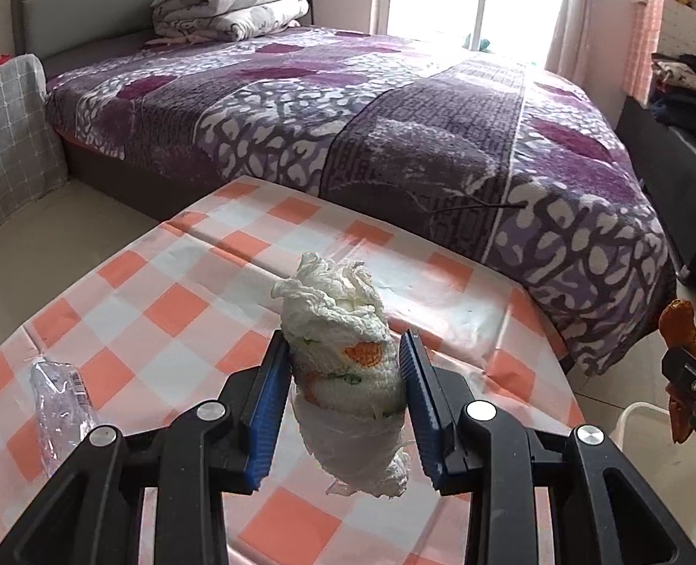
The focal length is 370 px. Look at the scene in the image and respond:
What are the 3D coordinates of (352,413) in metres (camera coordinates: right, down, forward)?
(0.001, 0.038, 0.103)

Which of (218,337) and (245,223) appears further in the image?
(245,223)

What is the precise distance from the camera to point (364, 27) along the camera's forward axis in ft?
7.069

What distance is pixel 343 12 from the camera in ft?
6.994

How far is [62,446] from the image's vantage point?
20.0 cm

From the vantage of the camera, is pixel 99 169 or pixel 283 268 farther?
pixel 99 169

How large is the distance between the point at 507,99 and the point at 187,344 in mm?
859

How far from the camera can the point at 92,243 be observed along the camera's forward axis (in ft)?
2.725

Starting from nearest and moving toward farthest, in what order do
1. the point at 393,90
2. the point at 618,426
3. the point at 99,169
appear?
the point at 618,426, the point at 393,90, the point at 99,169

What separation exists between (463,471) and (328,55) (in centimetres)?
123.3

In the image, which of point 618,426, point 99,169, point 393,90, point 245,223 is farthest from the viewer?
point 99,169

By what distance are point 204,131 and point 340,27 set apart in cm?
224.8

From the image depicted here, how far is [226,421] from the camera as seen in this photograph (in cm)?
7.5

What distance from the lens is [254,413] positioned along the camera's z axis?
0.078m

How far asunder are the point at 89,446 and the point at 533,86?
4.317 ft

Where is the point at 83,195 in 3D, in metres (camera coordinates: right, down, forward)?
(-0.897, -0.274, 0.992)

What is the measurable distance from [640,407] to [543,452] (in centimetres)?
37.5

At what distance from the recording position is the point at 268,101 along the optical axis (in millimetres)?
619

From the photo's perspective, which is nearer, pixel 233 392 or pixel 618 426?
pixel 233 392

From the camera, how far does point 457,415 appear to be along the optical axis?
7.9 centimetres

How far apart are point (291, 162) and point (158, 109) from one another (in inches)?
14.83

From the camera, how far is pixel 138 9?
1.218 metres

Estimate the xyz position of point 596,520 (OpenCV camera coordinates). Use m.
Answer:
(0.044, 0.044, 0.044)
